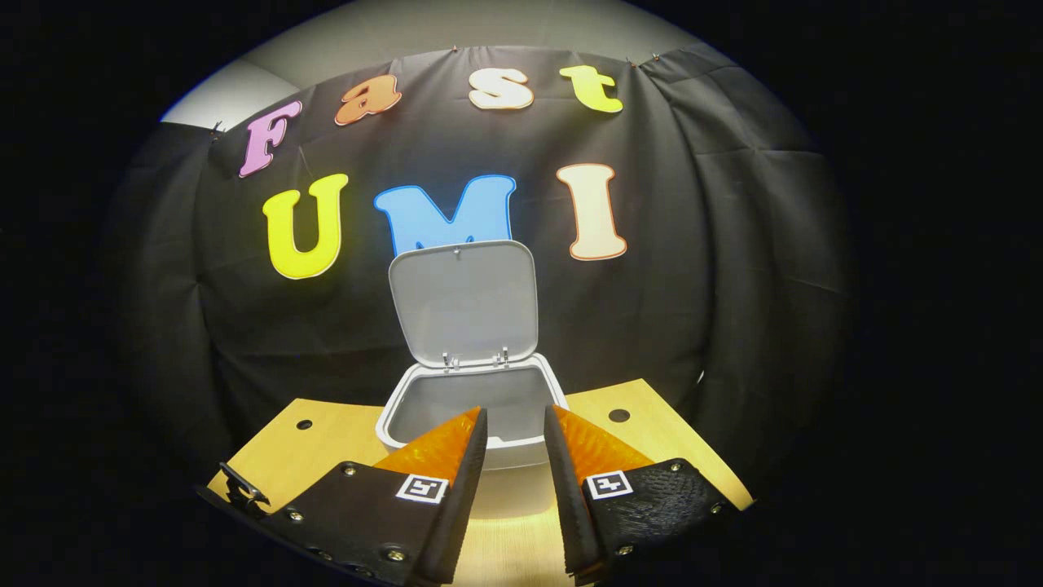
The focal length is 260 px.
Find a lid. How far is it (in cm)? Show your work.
Location: (461, 284)
Opposite edges: (397, 310), (536, 297)
Apparent span = sqrt((536 - 397)**2 + (310 - 297)**2) = 140 px
Physical span ~ 19.5 cm
Distance from the camera = focal length * physical span / apparent span = 260 * 19.5 / 140 = 36.2 cm
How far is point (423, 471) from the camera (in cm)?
7.1
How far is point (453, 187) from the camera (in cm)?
56.5
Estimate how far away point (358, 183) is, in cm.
52.1
